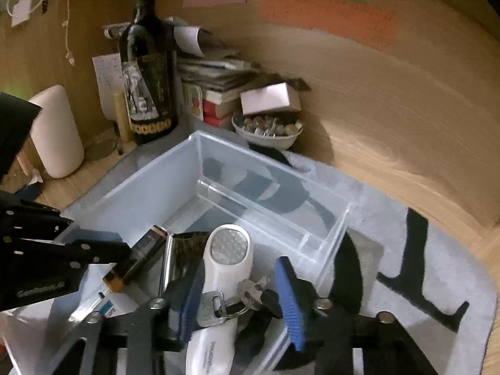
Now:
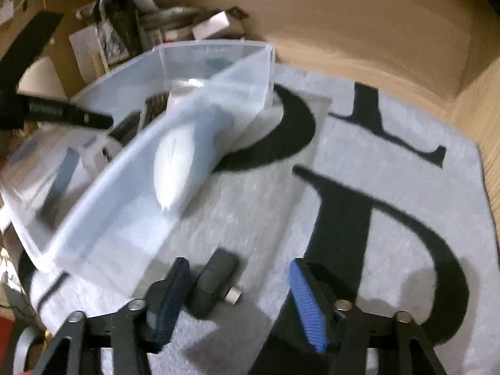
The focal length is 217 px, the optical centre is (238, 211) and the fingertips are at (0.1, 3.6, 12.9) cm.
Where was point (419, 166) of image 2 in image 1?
[438, 337]
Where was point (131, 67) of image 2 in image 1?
[156, 166]
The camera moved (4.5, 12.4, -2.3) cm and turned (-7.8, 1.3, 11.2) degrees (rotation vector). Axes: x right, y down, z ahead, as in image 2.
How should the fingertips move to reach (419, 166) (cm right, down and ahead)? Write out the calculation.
Same point in image 1: (438, 337)
Lens distortion: too large to triangulate
Depth by eye ≈ 16.6 cm
Right of the camera ≈ 19.2 cm
Down from the camera ≈ -4.8 cm
From the fingertips = (right, down, depth) - fingertips = (19.2, -4.8, 16.6) - (0.1, 3.6, 12.9) = (19.1, -8.4, 3.7) cm
Between the fingers? no
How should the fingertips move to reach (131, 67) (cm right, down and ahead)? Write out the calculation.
Same point in image 1: (156, 166)
Lens distortion: too large to triangulate
Depth by eye ≈ 19.0 cm
Right of the camera ≈ -12.6 cm
Down from the camera ≈ -17.0 cm
From the fingertips = (right, down, depth) - fingertips = (-12.6, -17.0, 19.0) - (0.1, 3.6, 12.9) = (-12.7, -20.6, 6.1) cm
Between the fingers? no
